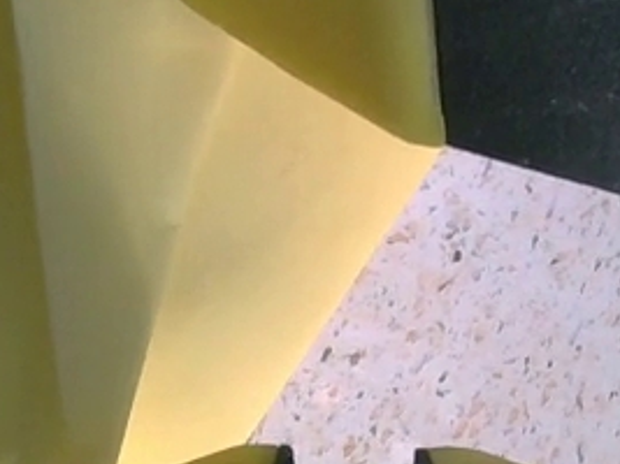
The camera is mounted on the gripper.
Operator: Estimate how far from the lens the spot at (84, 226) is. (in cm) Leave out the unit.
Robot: 10.5
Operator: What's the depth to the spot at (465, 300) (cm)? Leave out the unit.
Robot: 15.8
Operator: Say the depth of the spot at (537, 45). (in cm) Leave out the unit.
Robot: 7.6
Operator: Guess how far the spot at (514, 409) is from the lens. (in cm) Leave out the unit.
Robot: 17.7
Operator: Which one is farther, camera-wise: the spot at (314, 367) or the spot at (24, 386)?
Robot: spot at (314, 367)
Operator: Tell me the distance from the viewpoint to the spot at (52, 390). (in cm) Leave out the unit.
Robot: 10.8
